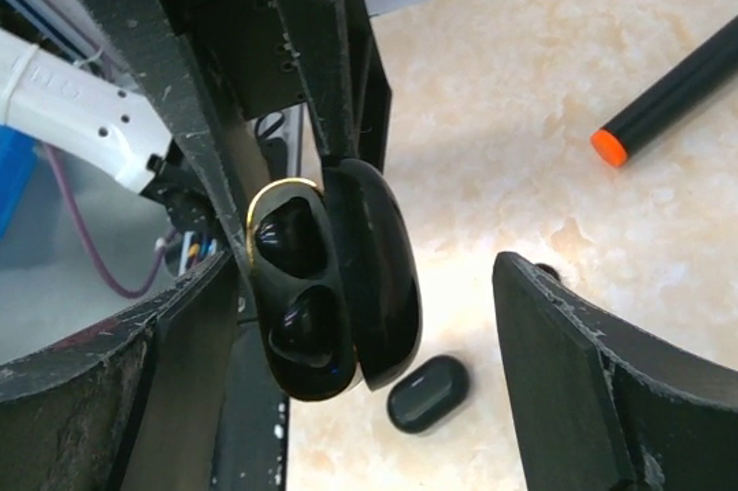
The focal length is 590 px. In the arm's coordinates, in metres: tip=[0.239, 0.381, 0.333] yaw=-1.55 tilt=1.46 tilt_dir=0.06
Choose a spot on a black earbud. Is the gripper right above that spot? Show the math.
Black earbud: pixel (332, 257)
Going straight down, the gripper lands at: (366, 264)
Offset right in the image: about -0.002 m
Offset up in the image: about -0.006 m
Image right, in the arm's axes = (cos(yaw), sin(yaw)) = (cos(-1.55), sin(-1.55)) = (0.021, -1.000)
Image up, in the arm's axes = (-sin(yaw), cos(yaw)) = (1.000, 0.021)
Move = offset right * image right + offset up * image up = -0.002 * (0.021, -1.000) + (-0.006) * (1.000, 0.021) = (-0.006, 0.002) m
New position = tip + move = (0.239, 0.381) + (-0.006, 0.002) = (0.233, 0.383) m
Length of the move = sqrt((-0.006)^2 + 0.002^2) = 0.006 m
Lined up (within 0.02 m)? 0.006 < 0.02, so yes
